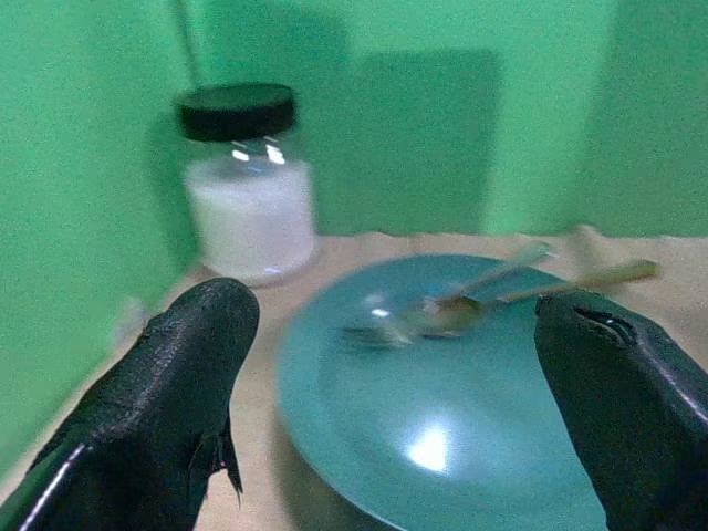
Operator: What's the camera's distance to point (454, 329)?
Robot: 12.7 inches
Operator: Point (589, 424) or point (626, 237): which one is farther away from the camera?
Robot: point (626, 237)
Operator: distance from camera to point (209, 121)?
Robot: 12.7 inches
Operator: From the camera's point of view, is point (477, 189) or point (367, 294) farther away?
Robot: point (477, 189)
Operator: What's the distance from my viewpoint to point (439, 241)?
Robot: 17.7 inches
